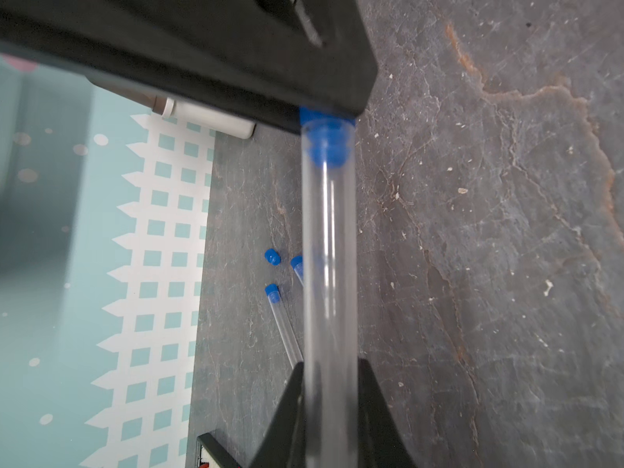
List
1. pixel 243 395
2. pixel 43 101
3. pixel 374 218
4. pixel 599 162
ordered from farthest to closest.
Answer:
pixel 43 101 > pixel 243 395 > pixel 374 218 > pixel 599 162

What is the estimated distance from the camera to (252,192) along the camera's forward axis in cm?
43.9

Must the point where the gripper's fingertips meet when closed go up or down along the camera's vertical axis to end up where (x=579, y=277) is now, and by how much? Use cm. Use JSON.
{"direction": "up", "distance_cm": 2.6}

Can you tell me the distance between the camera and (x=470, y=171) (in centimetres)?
17.5

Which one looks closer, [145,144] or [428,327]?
[428,327]

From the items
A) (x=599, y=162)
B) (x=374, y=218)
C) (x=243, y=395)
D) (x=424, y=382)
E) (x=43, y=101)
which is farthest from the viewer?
(x=43, y=101)

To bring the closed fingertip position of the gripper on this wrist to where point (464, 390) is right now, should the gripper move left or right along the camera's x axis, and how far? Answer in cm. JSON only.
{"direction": "right", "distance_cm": 9.2}

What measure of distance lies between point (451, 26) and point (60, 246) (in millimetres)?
648

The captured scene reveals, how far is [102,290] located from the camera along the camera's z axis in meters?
0.524

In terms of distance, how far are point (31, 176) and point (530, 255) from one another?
2.281ft

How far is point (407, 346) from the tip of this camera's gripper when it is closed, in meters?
0.128

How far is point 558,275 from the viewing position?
0.440 feet

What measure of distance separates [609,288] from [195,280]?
65.2cm

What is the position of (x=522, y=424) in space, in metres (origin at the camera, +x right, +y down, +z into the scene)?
(0.119, 0.101, 0.141)

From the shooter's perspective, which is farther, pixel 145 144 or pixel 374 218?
pixel 145 144

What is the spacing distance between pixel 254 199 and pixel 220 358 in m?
0.257

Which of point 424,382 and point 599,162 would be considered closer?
point 599,162

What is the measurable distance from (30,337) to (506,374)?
658 millimetres

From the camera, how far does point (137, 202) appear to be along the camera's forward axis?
566mm

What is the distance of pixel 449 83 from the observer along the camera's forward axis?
0.632 ft

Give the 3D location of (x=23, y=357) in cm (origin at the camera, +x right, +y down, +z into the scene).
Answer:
(-45.8, 18.3, 46.2)

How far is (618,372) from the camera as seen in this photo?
115 millimetres

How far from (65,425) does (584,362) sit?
2.296 ft

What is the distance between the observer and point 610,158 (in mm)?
122

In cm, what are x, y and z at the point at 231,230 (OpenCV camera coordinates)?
(-14.4, -0.8, 48.9)

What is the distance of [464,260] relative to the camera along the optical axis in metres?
0.173

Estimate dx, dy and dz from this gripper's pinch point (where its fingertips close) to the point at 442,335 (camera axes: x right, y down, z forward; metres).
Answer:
(0.085, 0.019, 0.083)
